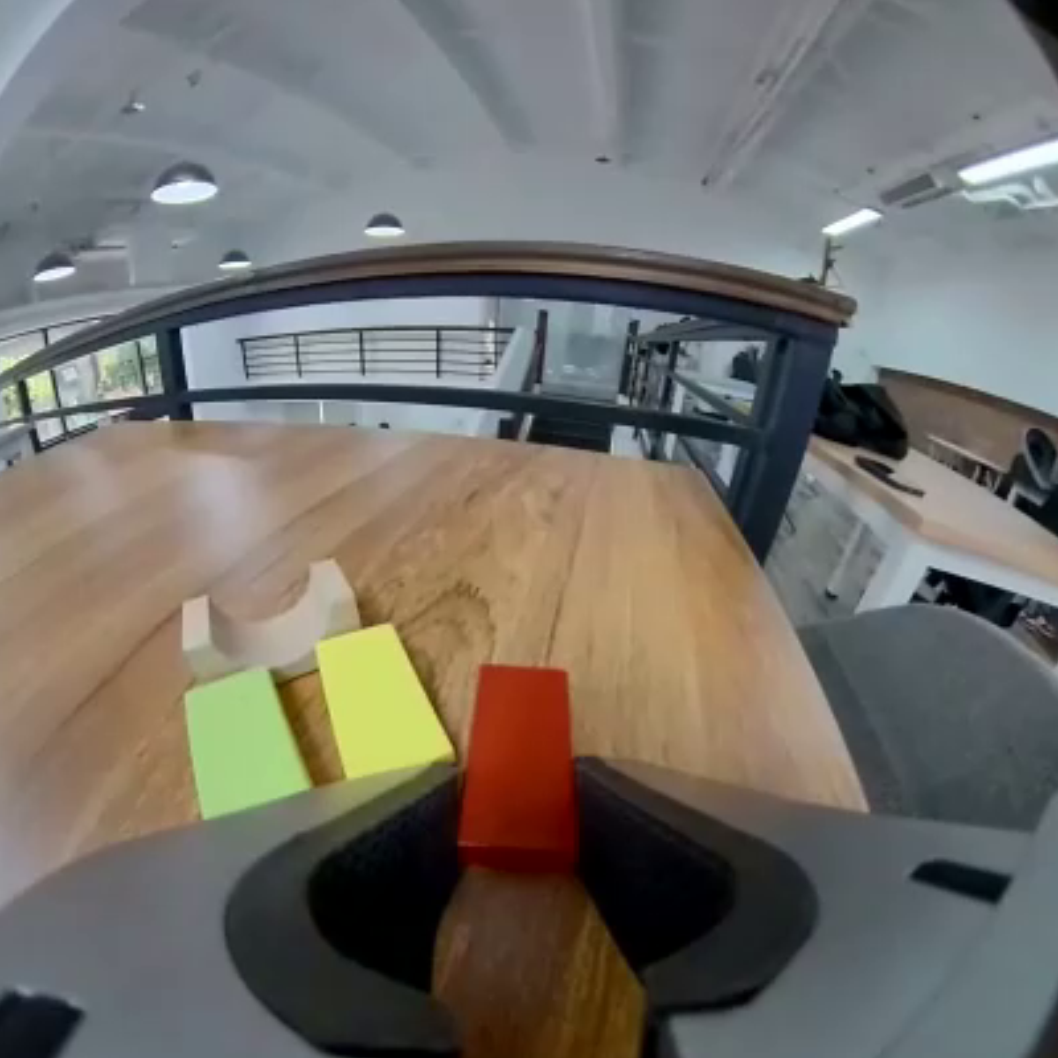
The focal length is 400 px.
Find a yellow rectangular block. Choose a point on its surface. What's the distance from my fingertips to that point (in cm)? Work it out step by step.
Where the fingertips would meet: pixel (541, 754), depth: about 11.0 cm
Yellow rectangular block: pixel (382, 696), depth: about 11.5 cm
Forward = object depth - fingertip depth = 11.5 - 11.0 = 0.5 cm
Right of the fingertips: about -4.8 cm
Down from the fingertips: about -1.5 cm
Distance = sqrt(forward^2 + right^2 + down^2) = sqrt(0.5^2 + (-4.8)^2 + (-1.5)^2) = 5.1 cm
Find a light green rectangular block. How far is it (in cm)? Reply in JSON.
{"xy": [247, 741], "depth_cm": 9.7}
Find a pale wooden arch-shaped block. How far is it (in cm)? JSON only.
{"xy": [276, 628], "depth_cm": 13.8}
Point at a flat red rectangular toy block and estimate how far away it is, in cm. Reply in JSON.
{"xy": [517, 760], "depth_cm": 10.1}
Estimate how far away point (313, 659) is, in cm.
13.2
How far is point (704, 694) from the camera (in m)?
0.140
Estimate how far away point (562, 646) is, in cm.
15.9
